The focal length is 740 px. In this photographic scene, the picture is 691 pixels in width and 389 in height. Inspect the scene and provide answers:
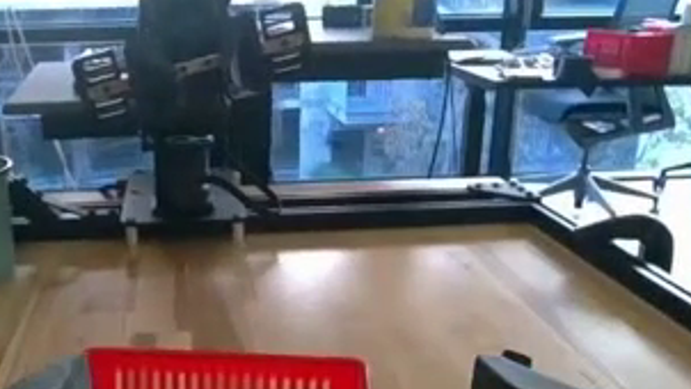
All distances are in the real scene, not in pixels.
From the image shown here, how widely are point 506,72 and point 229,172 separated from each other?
1973mm

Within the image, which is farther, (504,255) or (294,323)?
(504,255)

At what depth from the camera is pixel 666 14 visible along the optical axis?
122.74 inches

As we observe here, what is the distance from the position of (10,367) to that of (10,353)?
21 millimetres

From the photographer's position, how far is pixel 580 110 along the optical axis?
298.7 cm

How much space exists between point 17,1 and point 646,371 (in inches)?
117.86

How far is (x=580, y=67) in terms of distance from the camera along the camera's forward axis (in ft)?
8.309

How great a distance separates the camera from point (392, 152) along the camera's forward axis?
2975 mm

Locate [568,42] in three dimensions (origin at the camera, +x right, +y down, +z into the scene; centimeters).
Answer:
(78.2, -54.0, 288.9)

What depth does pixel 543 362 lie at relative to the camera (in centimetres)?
52.3

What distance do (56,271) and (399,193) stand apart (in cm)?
39.4

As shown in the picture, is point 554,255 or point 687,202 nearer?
point 554,255

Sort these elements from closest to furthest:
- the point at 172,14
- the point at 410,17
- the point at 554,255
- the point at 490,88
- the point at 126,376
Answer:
the point at 126,376 < the point at 172,14 < the point at 554,255 < the point at 410,17 < the point at 490,88

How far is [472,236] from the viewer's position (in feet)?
2.571

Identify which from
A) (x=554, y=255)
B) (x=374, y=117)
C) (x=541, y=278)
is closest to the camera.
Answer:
(x=541, y=278)

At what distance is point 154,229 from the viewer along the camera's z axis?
73.4cm

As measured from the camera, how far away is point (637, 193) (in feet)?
10.490

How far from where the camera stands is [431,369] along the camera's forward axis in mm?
502

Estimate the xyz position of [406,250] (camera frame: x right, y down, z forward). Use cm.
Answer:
(5.6, 5.5, 73.7)

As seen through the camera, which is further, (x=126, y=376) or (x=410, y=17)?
(x=410, y=17)

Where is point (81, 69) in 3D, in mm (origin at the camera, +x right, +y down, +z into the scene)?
(-206, -98, 560)

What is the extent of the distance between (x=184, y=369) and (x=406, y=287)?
0.965ft

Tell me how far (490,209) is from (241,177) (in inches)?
10.64
